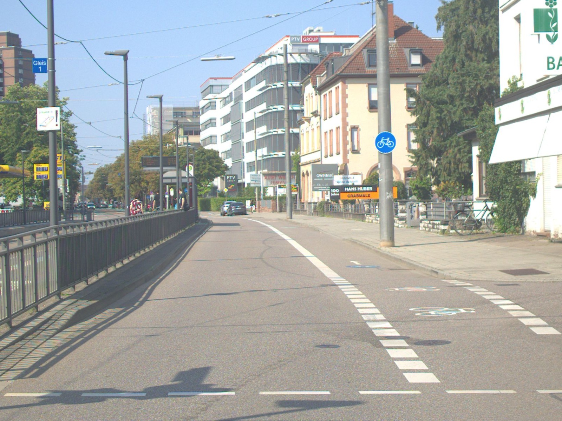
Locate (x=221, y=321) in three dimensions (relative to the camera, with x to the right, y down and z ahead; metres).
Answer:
(-0.71, 1.31, 14.29)

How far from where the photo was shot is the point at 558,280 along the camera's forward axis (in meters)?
19.8

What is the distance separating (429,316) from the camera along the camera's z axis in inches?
569

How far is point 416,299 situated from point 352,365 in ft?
19.4

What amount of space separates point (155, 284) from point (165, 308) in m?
4.37

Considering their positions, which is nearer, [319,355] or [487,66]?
[319,355]

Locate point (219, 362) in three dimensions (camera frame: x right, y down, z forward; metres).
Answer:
(-0.56, 1.38, 10.96)

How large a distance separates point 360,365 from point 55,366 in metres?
2.74

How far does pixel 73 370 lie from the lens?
10468 millimetres

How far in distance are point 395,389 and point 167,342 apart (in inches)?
142

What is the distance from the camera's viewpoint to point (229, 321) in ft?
46.6

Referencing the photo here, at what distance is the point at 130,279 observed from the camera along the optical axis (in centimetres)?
1981

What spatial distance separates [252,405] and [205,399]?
43 centimetres

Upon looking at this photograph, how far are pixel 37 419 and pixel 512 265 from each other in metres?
16.5

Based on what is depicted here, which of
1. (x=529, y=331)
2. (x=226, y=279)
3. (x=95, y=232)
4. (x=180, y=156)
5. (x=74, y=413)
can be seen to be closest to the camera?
(x=74, y=413)

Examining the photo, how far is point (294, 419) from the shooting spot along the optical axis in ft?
26.9

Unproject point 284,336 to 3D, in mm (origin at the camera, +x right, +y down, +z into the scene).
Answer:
(34, 1330, 12713)

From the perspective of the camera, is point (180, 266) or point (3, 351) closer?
point (3, 351)

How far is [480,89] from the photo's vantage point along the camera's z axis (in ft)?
189

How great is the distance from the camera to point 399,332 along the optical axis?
13.0 metres

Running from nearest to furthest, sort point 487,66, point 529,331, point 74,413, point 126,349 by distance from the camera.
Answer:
point 74,413
point 126,349
point 529,331
point 487,66

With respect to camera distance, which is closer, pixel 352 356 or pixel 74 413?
pixel 74 413

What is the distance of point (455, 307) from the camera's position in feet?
50.0
